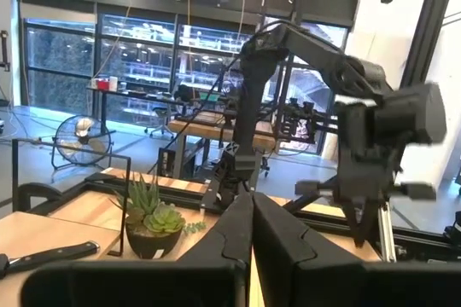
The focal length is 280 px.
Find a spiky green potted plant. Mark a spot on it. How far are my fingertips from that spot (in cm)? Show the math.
Where the fingertips would meet: pixel (255, 204), depth ≈ 11.0 cm
Spiky green potted plant: pixel (154, 222), depth ≈ 48.4 cm
Ahead = object depth − fingertip depth = 48.4 − 11.0 = 37.4 cm
Right of the fingertips ≈ -14.1 cm
Down from the fingertips ≈ 9.7 cm
Total distance = √(ahead² + right² + down²) = √(37.4² + (-14.1)² + 9.7²) = 41.1 cm
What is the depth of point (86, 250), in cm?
40.2
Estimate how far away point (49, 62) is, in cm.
446.0
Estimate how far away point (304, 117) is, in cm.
204.3
